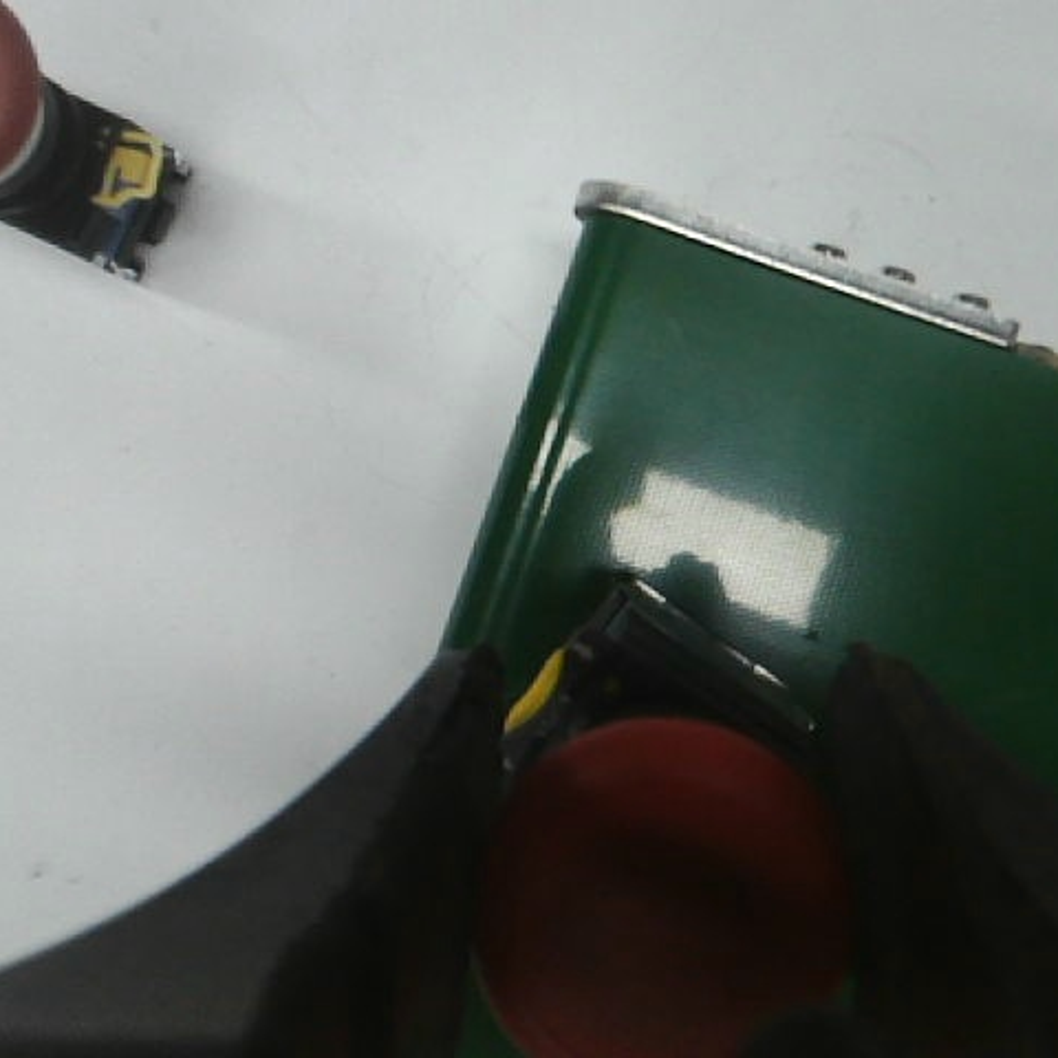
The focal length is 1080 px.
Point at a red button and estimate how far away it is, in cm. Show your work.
Pixel: (662, 898)
Edge pixels: (483, 888), (845, 888)
Size in the image = 845 - 483 = 362 px
Actual size ≈ 3.7 cm
Distance = focal length * actual size / size in the image = 1080 * 3.7 / 362 = 11.0 cm
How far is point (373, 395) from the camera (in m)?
0.253
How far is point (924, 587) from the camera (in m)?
0.193
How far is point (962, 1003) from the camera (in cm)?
8.6
